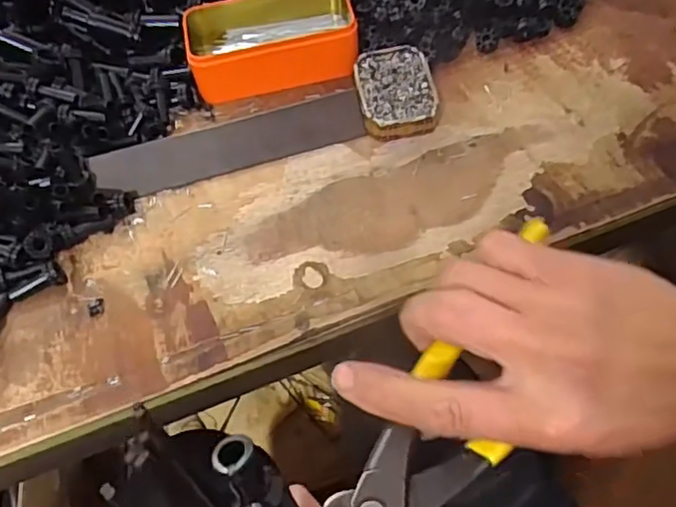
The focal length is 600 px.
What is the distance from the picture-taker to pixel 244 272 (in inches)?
17.02

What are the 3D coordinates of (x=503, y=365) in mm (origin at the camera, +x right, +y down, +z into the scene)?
(61, 42, 224)

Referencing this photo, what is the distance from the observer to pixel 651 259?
94.9 cm

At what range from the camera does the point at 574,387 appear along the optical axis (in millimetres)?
210

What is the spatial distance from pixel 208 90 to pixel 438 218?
22.7cm

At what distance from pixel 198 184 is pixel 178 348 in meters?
0.140

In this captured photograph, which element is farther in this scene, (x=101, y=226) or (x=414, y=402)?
(x=101, y=226)

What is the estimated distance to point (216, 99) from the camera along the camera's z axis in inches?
20.51

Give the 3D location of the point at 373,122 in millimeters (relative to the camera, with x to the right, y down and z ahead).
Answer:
(28, -103, 476)

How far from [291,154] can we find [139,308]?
0.554 feet

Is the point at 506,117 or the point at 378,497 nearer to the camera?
the point at 378,497

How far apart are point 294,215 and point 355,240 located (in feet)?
0.177

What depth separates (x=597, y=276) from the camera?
23.5 centimetres

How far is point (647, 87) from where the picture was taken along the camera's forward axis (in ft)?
1.612

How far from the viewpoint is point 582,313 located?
220 mm

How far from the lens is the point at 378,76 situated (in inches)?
19.82

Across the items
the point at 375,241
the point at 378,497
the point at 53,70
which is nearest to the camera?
the point at 378,497

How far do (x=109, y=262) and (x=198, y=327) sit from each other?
92 millimetres

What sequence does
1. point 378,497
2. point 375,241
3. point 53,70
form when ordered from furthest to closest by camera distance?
1. point 53,70
2. point 375,241
3. point 378,497

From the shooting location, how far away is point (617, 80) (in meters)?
0.499

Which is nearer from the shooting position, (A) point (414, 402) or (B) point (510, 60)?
(A) point (414, 402)

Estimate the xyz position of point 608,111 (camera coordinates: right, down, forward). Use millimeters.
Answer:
(216, -114, 483)

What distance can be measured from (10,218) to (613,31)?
20.31 inches
